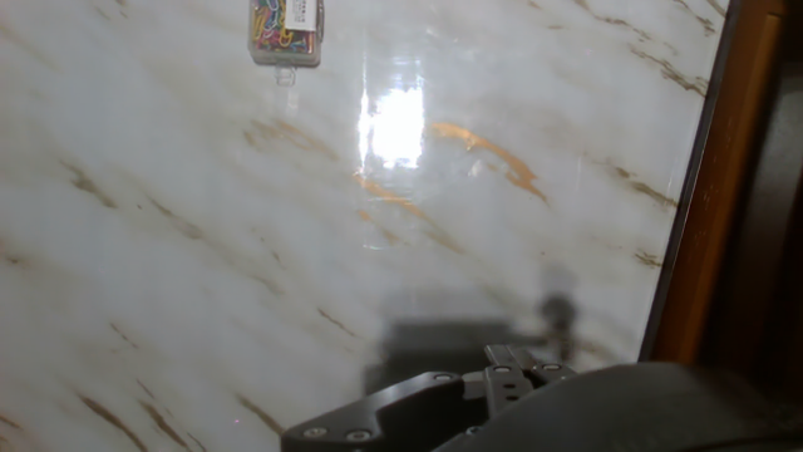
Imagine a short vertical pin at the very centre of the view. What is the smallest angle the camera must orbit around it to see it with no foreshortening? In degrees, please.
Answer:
88°
